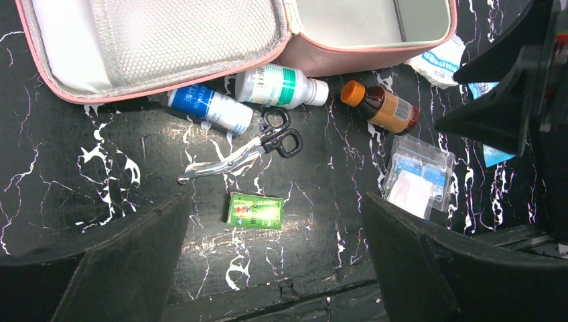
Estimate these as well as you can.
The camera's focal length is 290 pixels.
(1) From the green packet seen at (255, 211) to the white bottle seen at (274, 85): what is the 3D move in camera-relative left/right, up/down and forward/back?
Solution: 2.0 centimeters right, 13.0 centimeters up, 0.8 centimeters back
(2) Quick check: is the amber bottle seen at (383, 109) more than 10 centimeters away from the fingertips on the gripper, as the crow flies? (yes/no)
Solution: yes
